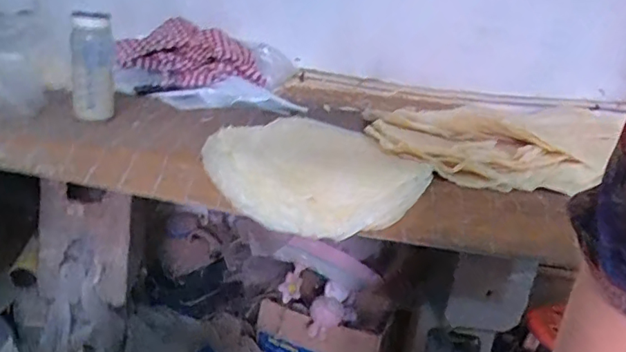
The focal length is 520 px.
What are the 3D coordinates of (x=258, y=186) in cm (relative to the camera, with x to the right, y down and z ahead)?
(-8.7, 1.6, 82.6)

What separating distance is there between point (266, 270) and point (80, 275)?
2.139ft

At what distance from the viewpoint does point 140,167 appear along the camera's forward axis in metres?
0.857

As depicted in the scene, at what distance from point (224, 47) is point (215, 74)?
103 millimetres

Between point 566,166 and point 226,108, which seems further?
point 226,108

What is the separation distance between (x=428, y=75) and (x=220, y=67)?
636 mm

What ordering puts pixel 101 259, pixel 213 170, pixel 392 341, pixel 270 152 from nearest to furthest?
1. pixel 213 170
2. pixel 270 152
3. pixel 101 259
4. pixel 392 341

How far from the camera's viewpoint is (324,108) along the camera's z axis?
4.593ft

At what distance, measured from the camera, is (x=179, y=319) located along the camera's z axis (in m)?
1.648

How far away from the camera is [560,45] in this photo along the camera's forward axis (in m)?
1.635

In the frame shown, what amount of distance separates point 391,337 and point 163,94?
0.969 meters

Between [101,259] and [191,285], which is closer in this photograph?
[101,259]

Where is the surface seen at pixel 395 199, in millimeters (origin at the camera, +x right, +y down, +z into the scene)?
(134, 39, 852)

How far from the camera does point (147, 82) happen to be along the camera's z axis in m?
1.405

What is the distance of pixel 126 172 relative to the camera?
83.7 cm

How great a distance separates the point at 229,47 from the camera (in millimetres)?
1479

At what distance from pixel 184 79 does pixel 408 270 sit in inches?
33.78

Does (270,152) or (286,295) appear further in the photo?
(286,295)

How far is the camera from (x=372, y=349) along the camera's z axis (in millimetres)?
1575

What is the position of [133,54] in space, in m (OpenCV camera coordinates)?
(-0.506, -0.343, 1.475)

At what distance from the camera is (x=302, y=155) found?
0.955 meters

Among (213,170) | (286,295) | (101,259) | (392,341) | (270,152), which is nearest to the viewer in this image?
(213,170)

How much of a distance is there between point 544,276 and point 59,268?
1.151 metres
